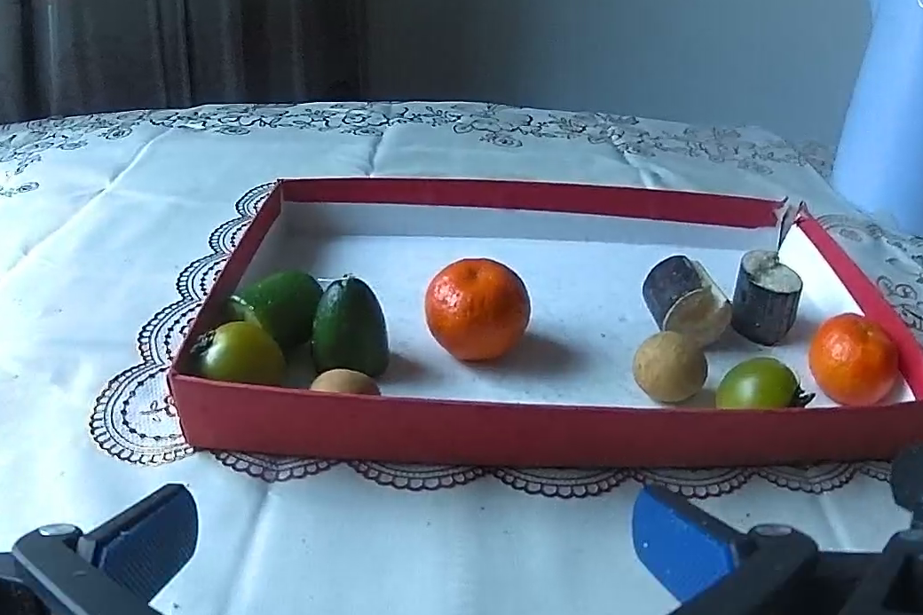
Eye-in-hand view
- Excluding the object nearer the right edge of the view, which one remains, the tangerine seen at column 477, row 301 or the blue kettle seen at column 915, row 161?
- The tangerine
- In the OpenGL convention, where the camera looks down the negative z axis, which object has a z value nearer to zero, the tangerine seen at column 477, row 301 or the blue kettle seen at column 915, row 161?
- The tangerine
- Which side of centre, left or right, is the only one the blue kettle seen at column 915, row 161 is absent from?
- Left
